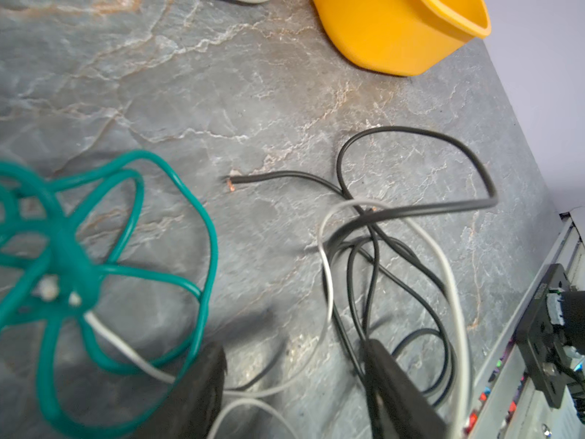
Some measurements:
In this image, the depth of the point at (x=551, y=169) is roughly 45.8 centimetres.
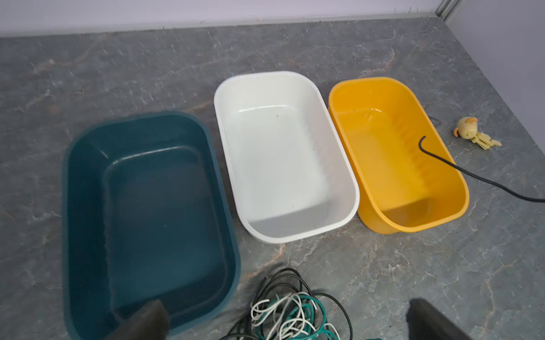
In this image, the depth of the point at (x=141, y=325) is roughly 8.1 centimetres.
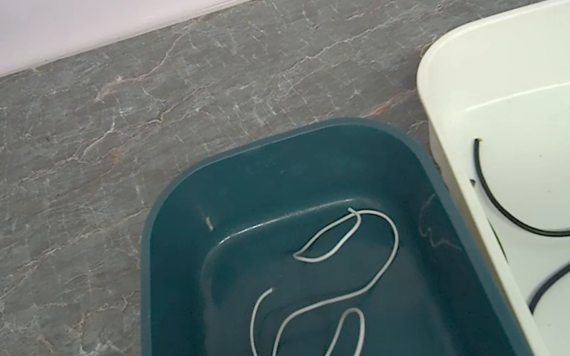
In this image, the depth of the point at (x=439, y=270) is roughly 27.3 centimetres.
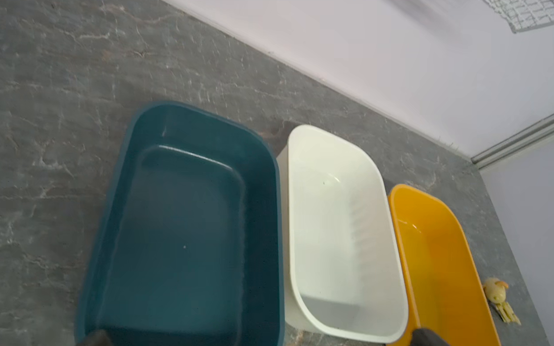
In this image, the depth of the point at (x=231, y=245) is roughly 34.1 centimetres.
